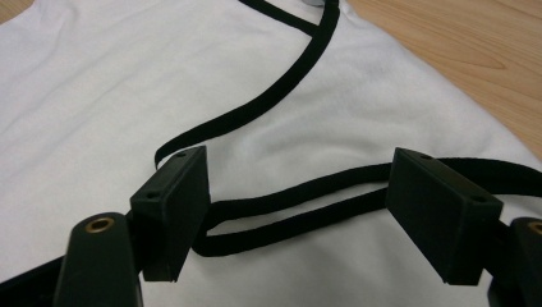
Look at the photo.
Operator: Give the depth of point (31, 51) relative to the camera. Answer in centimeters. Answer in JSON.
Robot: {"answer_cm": 18.2}
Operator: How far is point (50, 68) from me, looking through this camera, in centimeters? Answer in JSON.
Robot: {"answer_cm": 17.4}
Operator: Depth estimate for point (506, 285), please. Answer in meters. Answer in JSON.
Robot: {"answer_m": 0.061}
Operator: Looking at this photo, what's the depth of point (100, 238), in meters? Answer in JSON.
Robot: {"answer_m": 0.058}
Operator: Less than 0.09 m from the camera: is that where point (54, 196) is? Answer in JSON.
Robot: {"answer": false}
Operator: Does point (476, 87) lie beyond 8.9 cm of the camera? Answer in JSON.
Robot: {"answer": true}
